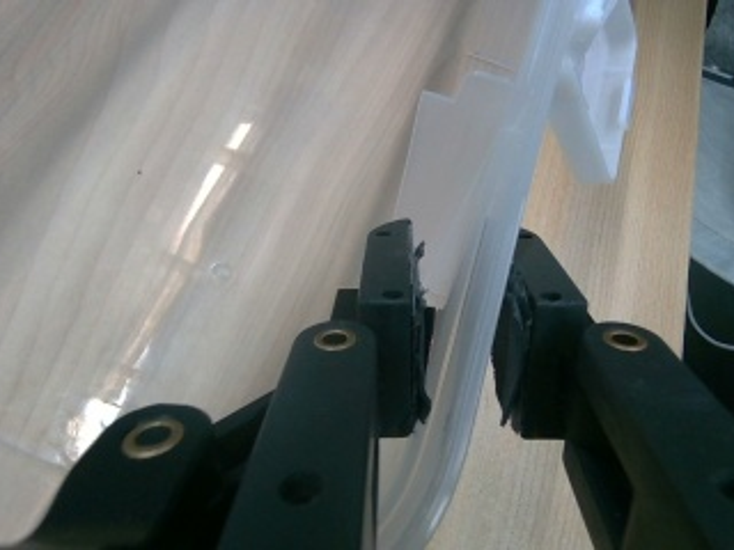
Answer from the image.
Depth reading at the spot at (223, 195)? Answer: 19.3cm
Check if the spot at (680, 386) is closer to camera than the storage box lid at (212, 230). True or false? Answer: True
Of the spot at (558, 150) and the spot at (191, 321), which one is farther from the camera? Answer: The spot at (558, 150)
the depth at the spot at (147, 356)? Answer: 16.8cm
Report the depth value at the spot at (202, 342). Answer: 17.1cm
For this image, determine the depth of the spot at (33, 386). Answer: 16.3cm
